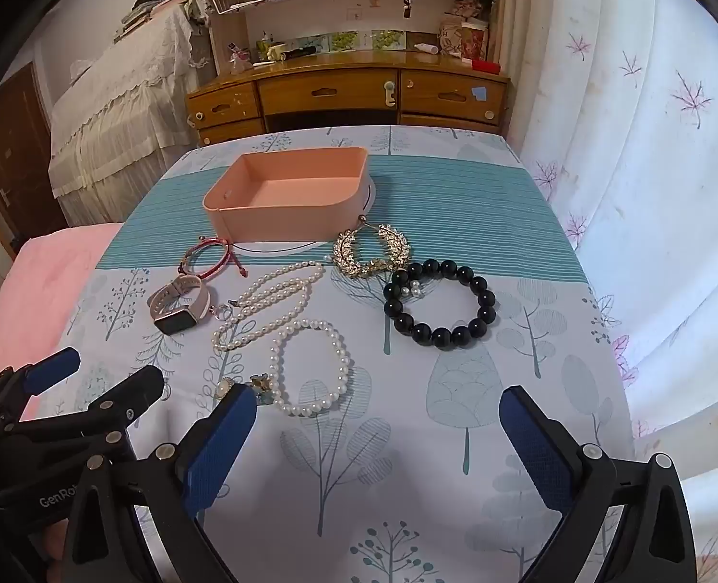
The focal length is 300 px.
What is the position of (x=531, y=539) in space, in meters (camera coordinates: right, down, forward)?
(0.111, 0.163, 0.116)

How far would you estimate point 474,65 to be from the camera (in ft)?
2.206

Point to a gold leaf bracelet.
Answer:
[371,252]

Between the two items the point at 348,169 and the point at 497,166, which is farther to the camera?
the point at 497,166

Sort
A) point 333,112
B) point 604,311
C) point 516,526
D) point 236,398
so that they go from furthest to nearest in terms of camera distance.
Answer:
point 333,112, point 604,311, point 516,526, point 236,398

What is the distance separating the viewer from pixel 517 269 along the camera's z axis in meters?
0.257

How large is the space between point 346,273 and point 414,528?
213 mm

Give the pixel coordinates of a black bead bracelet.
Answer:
(438,302)

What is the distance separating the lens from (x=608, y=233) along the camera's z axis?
300 mm

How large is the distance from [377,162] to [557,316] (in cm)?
31.0

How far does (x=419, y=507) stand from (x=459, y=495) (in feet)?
0.088

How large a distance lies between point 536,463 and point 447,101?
3.267ft

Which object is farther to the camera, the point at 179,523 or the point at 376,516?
the point at 376,516

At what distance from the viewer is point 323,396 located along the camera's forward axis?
0.198 metres

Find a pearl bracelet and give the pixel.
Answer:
[312, 370]

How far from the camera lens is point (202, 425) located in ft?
0.250

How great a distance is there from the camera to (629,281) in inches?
10.75

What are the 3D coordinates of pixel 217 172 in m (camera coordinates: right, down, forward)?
(-0.244, -0.205, 0.432)

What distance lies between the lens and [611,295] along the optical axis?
314 mm

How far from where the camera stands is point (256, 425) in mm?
187
